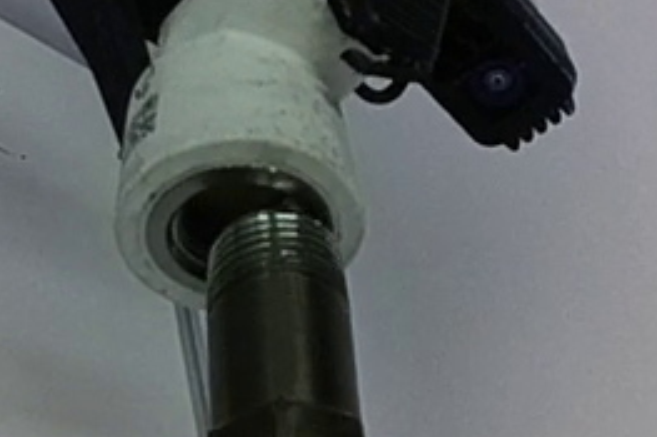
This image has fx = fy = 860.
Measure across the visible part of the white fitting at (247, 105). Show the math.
True size ≈ 3.4 cm
Endpoints: (127, 112), (347, 101)
Size in the image = √((347 - 127)² + (112 - 101)²) = 220 px
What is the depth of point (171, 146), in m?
0.12
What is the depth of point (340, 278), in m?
0.12
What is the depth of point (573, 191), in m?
0.63
